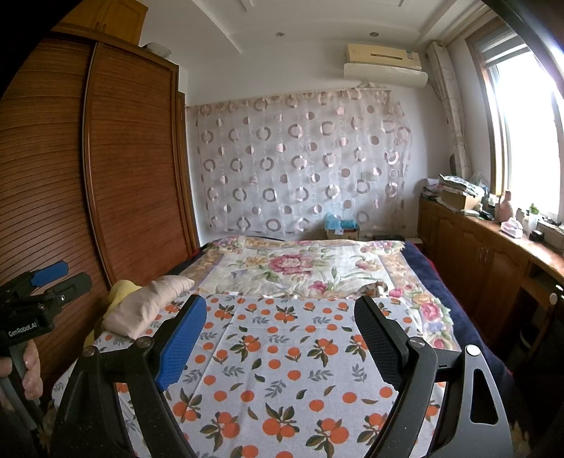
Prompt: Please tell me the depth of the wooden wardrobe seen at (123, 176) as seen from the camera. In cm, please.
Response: The wooden wardrobe seen at (123, 176) sits about 81.2 cm away.

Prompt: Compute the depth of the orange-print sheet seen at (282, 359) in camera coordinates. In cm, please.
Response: It's about 31.5 cm away.

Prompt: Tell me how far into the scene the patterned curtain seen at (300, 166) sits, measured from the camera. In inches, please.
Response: The patterned curtain seen at (300, 166) sits about 78.0 in away.

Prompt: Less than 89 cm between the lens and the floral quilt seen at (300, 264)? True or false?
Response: False

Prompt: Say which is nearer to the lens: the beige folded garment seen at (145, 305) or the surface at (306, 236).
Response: The beige folded garment seen at (145, 305).

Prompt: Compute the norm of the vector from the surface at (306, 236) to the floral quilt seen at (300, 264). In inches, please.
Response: Roughly 39.3 in in a straight line.

